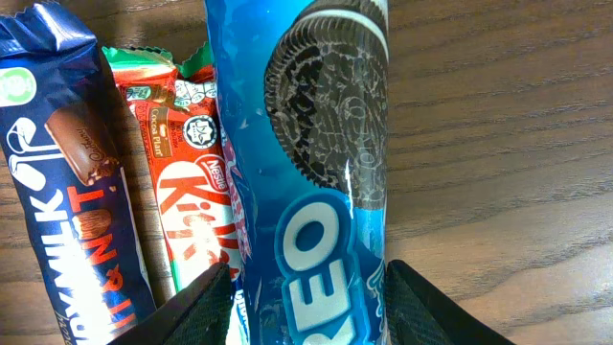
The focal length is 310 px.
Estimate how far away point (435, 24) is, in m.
0.096
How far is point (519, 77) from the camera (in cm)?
9.9
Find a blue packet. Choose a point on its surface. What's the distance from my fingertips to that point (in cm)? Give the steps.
Where the fingertips would meet: pixel (302, 285), depth ≈ 9.5 cm
Blue packet: pixel (301, 53), depth ≈ 6.3 cm
Forward = object depth − fingertip depth = 6.3 − 9.5 = -3.2 cm
Right of the fingertips ≈ 0.0 cm
Down from the fingertips ≈ -5.9 cm
Total distance = √(forward² + right² + down²) = √((-3.2)² + 0.0² + (-5.9)²) = 6.7 cm
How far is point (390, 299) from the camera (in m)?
0.083
